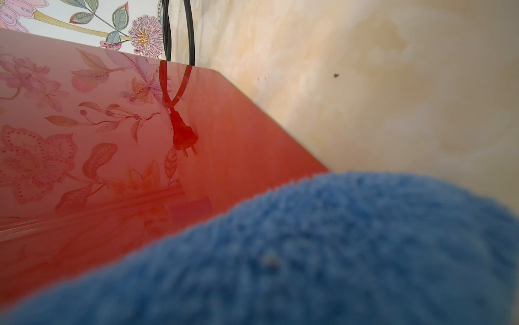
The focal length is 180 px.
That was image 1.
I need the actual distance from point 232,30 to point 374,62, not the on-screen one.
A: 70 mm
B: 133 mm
B
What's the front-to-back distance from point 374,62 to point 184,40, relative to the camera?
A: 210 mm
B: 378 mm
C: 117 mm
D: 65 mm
A
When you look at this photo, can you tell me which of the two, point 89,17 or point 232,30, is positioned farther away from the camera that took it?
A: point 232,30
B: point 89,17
B
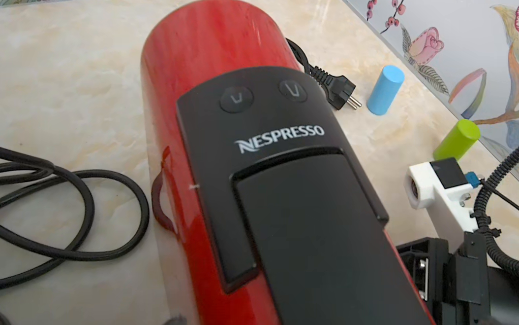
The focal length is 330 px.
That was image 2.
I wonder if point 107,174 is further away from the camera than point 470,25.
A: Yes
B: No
B
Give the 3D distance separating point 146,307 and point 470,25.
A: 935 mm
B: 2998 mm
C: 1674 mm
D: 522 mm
D
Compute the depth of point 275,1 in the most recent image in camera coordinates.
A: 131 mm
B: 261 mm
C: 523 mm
C
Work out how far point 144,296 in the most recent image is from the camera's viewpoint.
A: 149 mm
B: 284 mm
B
